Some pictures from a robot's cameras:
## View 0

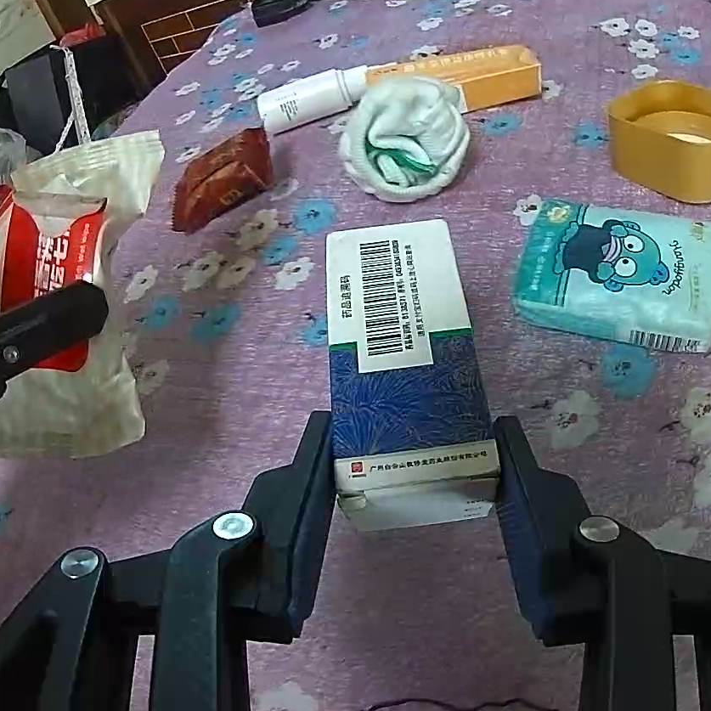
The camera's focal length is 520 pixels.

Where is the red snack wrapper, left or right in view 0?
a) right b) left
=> b) left
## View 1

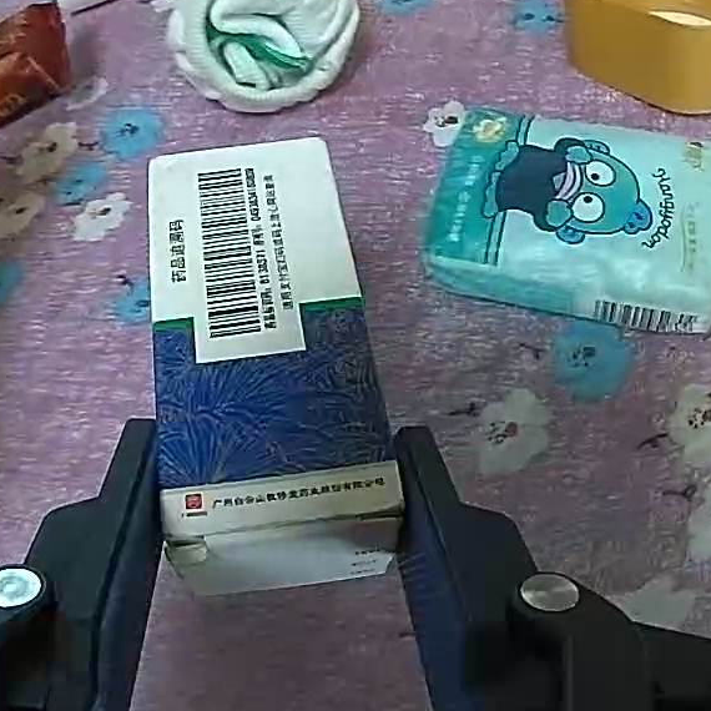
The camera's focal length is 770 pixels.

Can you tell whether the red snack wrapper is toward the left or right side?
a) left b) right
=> a) left
